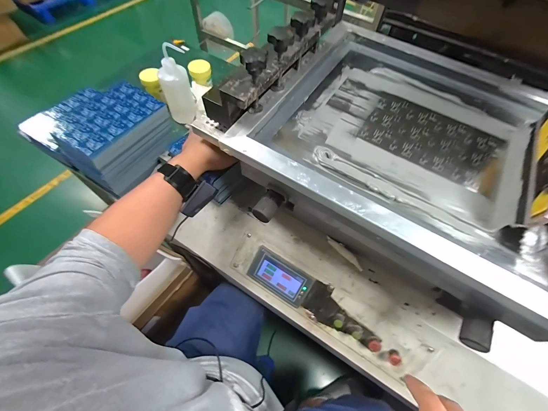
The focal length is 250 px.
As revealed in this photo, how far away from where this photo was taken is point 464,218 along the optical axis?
339mm

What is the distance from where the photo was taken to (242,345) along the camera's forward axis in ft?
2.02

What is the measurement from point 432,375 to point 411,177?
396mm

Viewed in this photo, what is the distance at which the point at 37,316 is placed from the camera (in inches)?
9.36

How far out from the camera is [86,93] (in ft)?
2.21

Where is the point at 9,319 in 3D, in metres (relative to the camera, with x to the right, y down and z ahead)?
(-0.233, 0.101, 0.222)

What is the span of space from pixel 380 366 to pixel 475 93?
562mm

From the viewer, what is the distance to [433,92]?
46.1 cm

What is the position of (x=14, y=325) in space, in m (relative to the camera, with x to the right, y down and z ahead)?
(-0.225, 0.105, 0.218)

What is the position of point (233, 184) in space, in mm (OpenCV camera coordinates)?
(-86, -44, 538)

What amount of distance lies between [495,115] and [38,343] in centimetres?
70.0

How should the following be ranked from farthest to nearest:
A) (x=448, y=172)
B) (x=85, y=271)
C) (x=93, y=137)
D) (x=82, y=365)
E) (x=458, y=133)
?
1. (x=93, y=137)
2. (x=458, y=133)
3. (x=448, y=172)
4. (x=85, y=271)
5. (x=82, y=365)

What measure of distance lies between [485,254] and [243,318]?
52.7 centimetres

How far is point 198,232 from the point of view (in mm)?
628

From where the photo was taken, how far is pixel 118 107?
1.781 feet

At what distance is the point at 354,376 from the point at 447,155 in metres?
1.02

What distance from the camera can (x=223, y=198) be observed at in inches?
21.53

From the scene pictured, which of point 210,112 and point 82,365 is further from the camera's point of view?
point 210,112

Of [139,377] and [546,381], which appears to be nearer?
[139,377]

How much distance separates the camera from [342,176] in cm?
36.1

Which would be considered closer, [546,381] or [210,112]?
[210,112]

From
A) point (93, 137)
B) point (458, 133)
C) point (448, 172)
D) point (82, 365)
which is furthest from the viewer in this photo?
point (93, 137)

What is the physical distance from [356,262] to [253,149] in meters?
0.32
